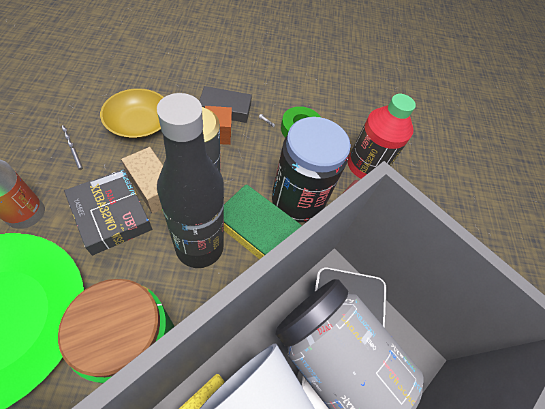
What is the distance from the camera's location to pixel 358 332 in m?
0.246

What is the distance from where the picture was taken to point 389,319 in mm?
409

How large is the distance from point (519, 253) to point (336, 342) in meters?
0.389

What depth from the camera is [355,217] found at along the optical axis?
1.227 feet

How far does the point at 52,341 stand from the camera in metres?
0.346

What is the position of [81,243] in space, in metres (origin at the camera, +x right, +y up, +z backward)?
(-0.231, -0.047, -0.414)

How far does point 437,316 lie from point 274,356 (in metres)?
0.224

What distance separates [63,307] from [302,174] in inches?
11.47

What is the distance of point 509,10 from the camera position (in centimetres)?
84.2

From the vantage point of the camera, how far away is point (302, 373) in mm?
260

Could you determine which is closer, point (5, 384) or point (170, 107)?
point (170, 107)

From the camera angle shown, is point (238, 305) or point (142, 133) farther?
point (142, 133)

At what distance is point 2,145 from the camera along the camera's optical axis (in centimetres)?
46.9

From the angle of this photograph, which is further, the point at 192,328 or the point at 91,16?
the point at 91,16

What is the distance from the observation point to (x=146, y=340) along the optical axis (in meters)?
0.259

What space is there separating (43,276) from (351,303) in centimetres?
33.8

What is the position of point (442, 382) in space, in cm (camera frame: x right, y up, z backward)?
(17.7, -18.5, -35.6)
